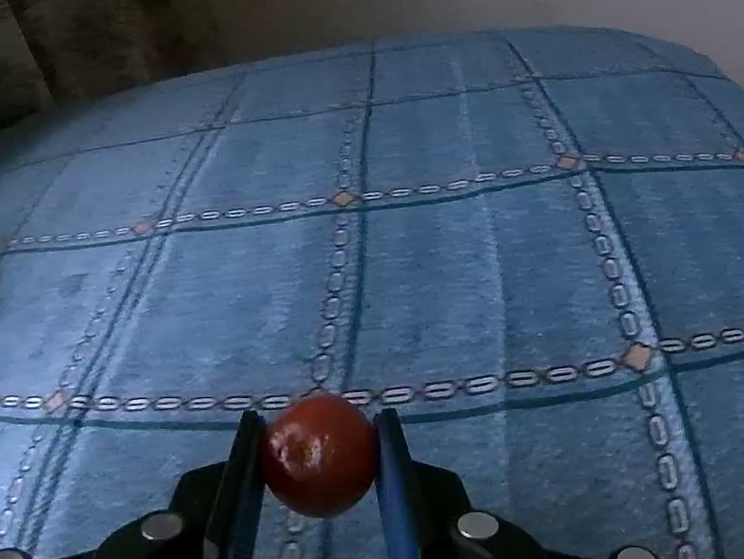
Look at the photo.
Should the camera pan left to bring the blue patterned cloth at x=611, y=304 to the centre of the shot?
=> No
After the wrist spins the camera 360 degrees about its viewing axis, where does the blue patterned cloth at x=611, y=304 appear, left or right?
=> Right
